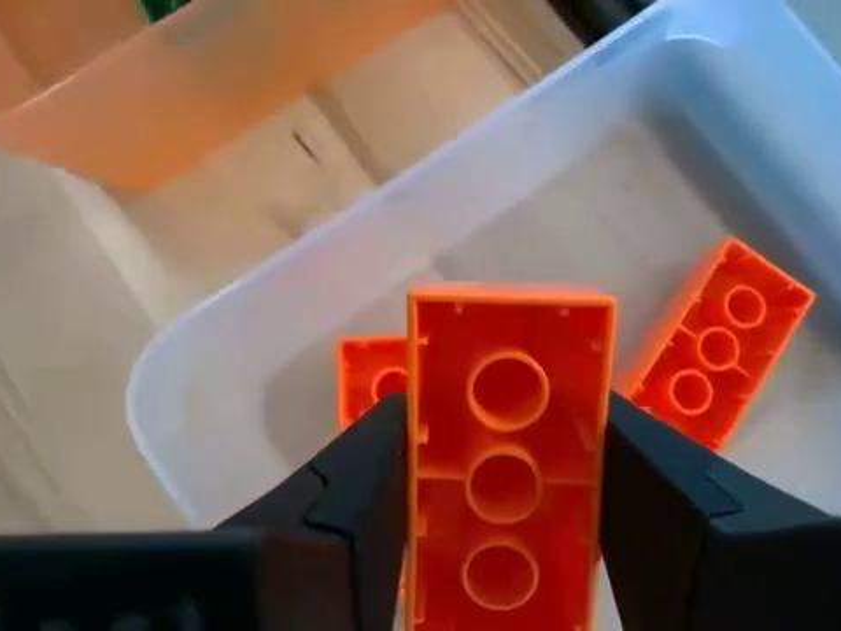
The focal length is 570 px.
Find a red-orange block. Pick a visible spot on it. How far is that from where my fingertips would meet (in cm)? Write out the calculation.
Where the fingertips would meet: pixel (495, 413), depth ≈ 10.9 cm
Red-orange block: pixel (512, 347), depth ≈ 8.4 cm
Ahead = object depth − fingertip depth = 8.4 − 10.9 = -2.5 cm
Right of the fingertips ≈ 0.0 cm
Down from the fingertips ≈ -1.4 cm
Distance = √(ahead² + right² + down²) = √((-2.5)² + 0.0² + (-1.4)²) = 2.9 cm
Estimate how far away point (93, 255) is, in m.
0.19
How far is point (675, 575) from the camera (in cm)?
6.5
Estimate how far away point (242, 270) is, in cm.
19.1
